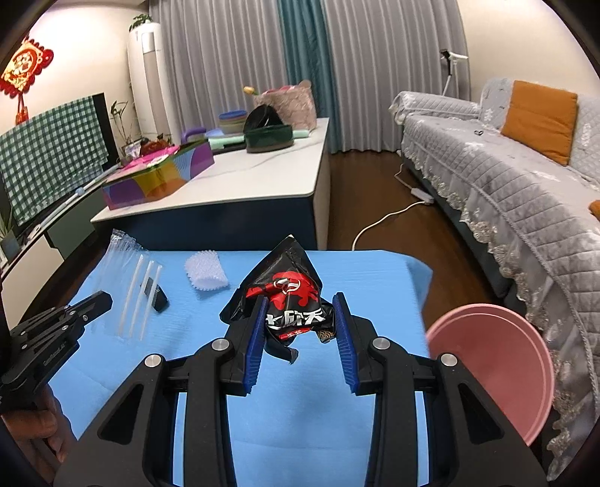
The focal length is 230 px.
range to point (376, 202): 1146 millimeters.
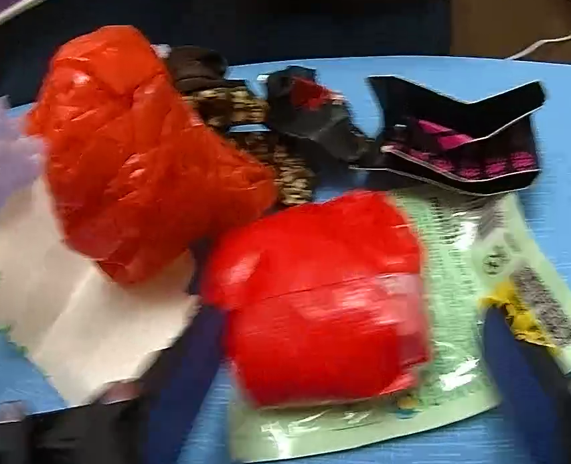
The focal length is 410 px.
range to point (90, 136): 102 millimeters.
